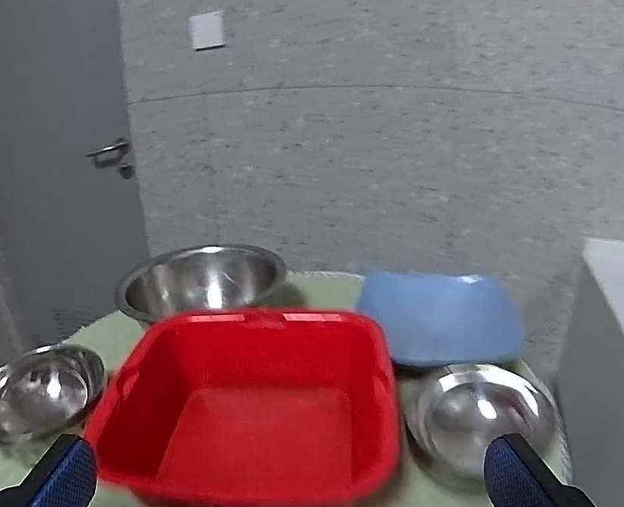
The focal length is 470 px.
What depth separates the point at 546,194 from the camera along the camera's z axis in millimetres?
935

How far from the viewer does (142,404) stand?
352mm

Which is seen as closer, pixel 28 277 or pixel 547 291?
pixel 547 291

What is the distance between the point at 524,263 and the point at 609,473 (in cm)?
53.6

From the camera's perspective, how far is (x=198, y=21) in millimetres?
1024

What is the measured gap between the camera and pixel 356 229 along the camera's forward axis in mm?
1107

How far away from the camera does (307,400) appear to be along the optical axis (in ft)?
1.417

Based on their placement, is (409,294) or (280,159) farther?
(280,159)

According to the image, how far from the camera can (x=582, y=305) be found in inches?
35.26

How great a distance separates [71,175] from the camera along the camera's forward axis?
1.336 meters

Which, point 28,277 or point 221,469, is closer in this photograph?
point 221,469

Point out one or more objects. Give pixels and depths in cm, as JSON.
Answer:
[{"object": "red square basin", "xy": [248, 419], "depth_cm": 40.8}, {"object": "blue square plate", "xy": [441, 320], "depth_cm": 49.5}, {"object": "grey door", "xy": [39, 77], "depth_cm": 123.4}]

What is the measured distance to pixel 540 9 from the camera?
2.592 ft

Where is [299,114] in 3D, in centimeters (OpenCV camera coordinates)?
(-2.5, -32.0, 104.7)

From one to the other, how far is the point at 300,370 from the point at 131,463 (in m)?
0.184

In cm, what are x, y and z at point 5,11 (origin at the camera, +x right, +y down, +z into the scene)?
(-100.2, -85.5, 118.1)

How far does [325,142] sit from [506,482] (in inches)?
39.65

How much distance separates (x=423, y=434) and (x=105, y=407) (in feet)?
0.801
